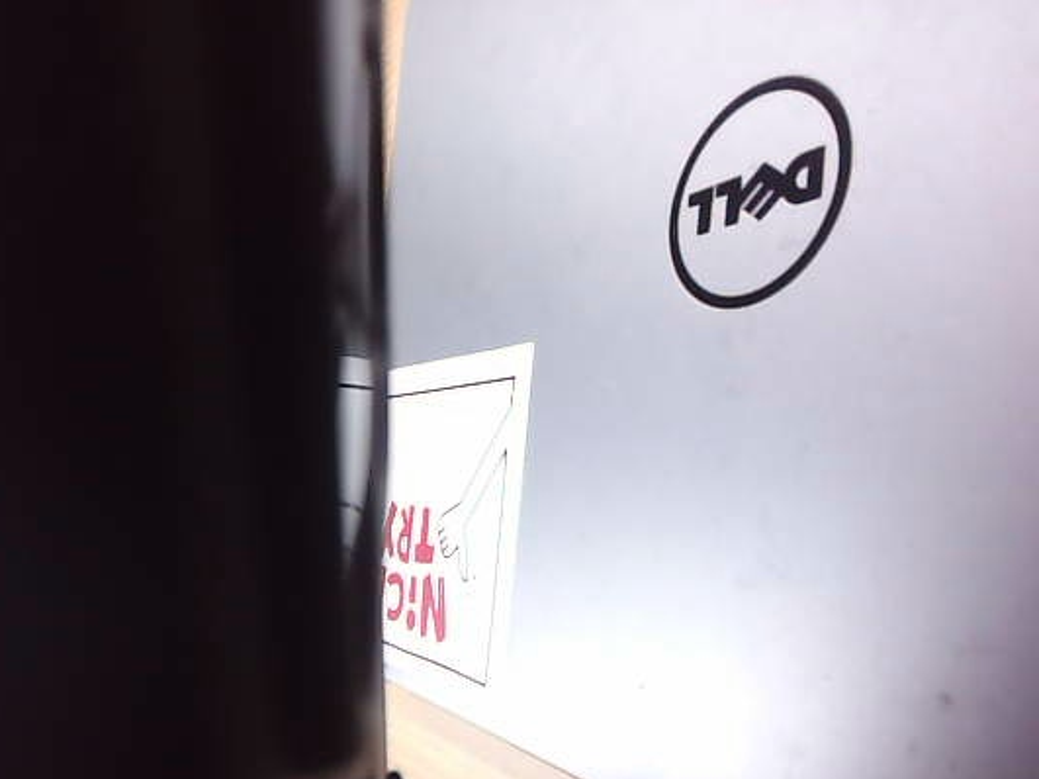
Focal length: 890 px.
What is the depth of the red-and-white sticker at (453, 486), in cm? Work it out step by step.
True span ≈ 8.4 cm
Endpoints: (441, 665), (463, 357)
Span in the image = √((463 - 441)² + (665 - 357)²) = 309 px
Depth = focal length × true span / span in the image = 890 × 8.4 / 309 = 24.2 cm
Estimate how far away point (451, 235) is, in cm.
26.0
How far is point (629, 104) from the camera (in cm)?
19.2
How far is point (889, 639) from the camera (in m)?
0.13
